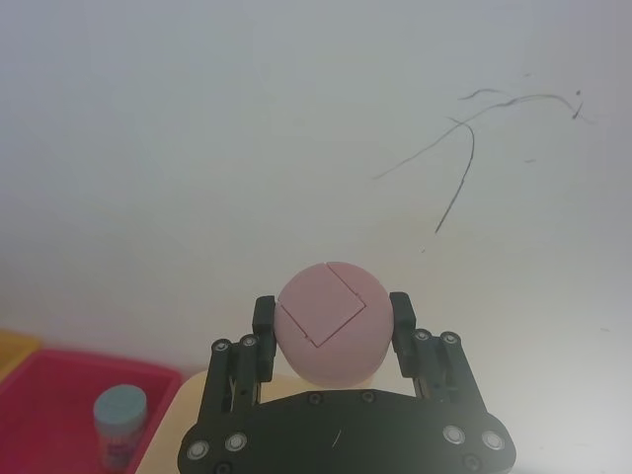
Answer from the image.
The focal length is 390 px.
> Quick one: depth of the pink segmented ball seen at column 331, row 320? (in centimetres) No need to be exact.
16 centimeters
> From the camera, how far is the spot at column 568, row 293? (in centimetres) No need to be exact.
41 centimeters
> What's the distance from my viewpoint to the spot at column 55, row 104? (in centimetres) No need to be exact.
36 centimeters
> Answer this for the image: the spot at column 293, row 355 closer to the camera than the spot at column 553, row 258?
yes
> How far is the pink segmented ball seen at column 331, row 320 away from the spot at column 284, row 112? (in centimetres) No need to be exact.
25 centimeters
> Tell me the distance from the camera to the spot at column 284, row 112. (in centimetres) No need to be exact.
36 centimeters
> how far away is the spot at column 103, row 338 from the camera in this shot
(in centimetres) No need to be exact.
48 centimeters
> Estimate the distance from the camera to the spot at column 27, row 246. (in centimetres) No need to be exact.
43 centimeters
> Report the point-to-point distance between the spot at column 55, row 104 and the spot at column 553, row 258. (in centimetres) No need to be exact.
51 centimeters
